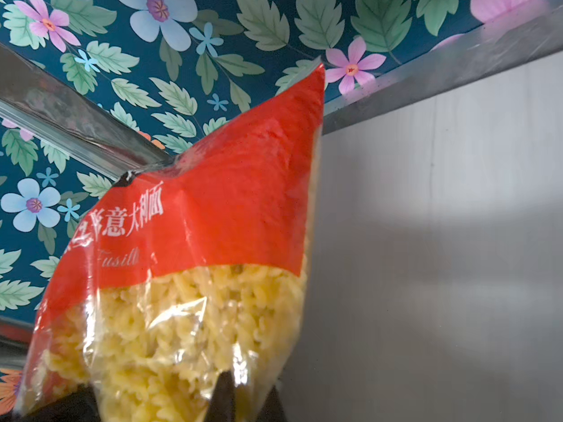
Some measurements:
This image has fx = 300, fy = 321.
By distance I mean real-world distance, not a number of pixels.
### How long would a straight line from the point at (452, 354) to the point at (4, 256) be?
roughly 24 inches

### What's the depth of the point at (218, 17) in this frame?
roughly 12 inches

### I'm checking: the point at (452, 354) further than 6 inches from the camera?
no

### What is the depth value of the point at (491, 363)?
roughly 4 inches

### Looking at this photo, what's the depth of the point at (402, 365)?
roughly 5 inches

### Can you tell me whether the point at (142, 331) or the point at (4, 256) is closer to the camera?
the point at (142, 331)

